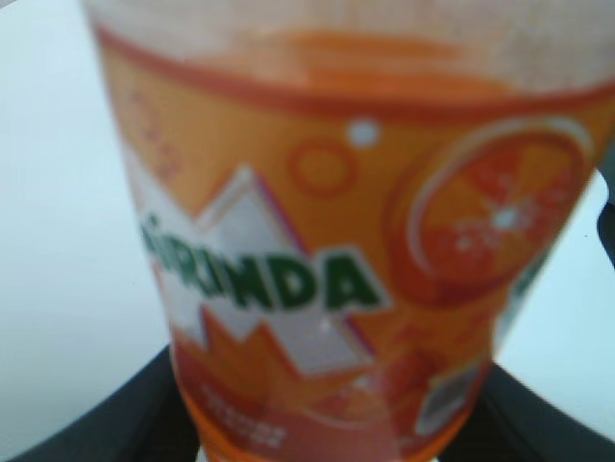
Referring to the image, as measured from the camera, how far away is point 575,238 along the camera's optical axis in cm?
26.7

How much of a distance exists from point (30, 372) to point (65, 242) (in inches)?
3.03

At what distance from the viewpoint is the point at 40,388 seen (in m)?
0.20

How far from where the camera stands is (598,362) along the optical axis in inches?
8.39

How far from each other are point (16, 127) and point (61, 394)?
0.21 metres

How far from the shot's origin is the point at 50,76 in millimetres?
341

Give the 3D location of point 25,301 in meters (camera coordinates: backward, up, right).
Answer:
(-0.226, -0.041, -0.134)

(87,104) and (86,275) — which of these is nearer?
(86,275)

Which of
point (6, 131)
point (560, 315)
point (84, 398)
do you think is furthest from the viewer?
point (6, 131)

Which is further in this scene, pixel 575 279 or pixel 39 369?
pixel 575 279

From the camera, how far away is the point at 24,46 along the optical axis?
0.34 m

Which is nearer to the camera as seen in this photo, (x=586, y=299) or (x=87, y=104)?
(x=586, y=299)

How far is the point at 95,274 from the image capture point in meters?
0.24

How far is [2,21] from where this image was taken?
1.123ft

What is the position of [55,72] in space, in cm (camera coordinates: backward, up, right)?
(-34.3, 10.2, -18.1)

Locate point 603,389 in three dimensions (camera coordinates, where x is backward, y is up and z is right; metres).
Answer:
(-0.204, -0.074, 0.127)

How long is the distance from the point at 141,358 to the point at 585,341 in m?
0.20

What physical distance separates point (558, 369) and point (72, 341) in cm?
21.5

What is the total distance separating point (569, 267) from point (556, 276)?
0.01 metres

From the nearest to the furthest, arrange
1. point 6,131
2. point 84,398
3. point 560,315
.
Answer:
1. point 84,398
2. point 560,315
3. point 6,131

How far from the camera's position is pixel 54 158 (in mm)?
308

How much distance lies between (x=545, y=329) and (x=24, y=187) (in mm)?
297

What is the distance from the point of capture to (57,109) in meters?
0.34
